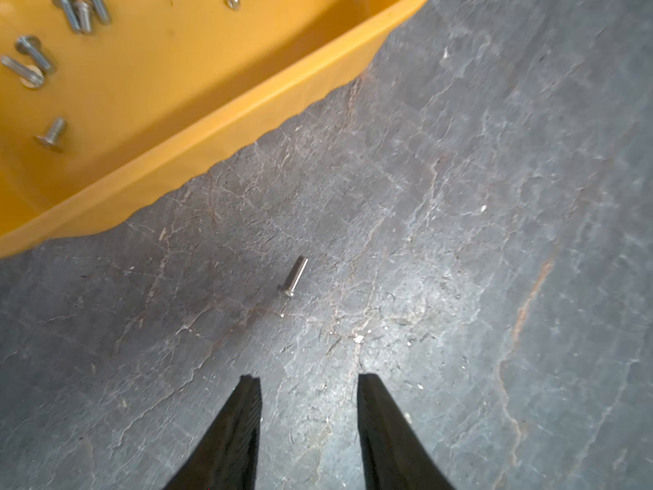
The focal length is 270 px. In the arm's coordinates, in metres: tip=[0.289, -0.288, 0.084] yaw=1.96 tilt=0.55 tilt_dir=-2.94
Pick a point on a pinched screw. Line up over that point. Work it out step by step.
Pinched screw: pixel (27, 43)
Going straight down, the gripper lands at: (292, 338)
Error right in the picture ≈ -0.137 m
Error up in the picture ≈ 0.147 m
Picture right, in the arm's axes = (cos(yaw), sin(yaw)) = (cos(1.96), sin(1.96)) = (-0.379, 0.925)
Picture up, in the arm's axes = (-sin(yaw), cos(yaw)) = (-0.925, -0.379)
Move = error right × picture right + error up × picture up = -0.137 × (-0.379, 0.925) + 0.147 × (-0.925, -0.379) = (-0.084, -0.182) m
Goal = tip + move = (0.289, -0.288) + (-0.084, -0.182) = (0.205, -0.470) m
Length of the move = √((-0.084)² + (-0.182)²) = 0.200 m
Lined up before moving (within 0.02 m)? 0.200 ≥ 0.02, so no
